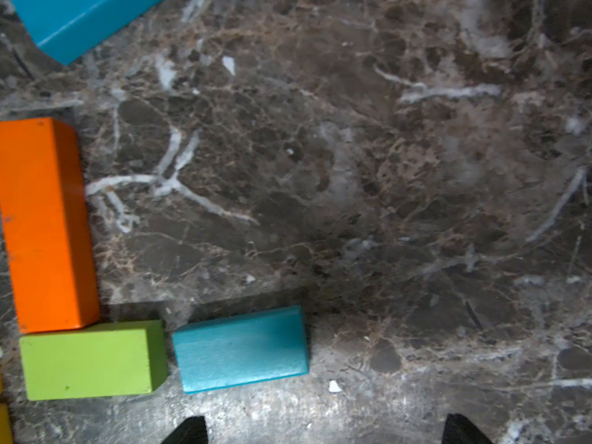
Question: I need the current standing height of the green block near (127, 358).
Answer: 1.5 centimeters

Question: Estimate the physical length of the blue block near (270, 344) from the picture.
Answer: 6.1 centimeters

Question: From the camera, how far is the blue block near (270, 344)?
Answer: 13.6 centimeters

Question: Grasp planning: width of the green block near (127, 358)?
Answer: 3.2 centimeters

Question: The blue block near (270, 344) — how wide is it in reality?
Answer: 3.0 centimeters

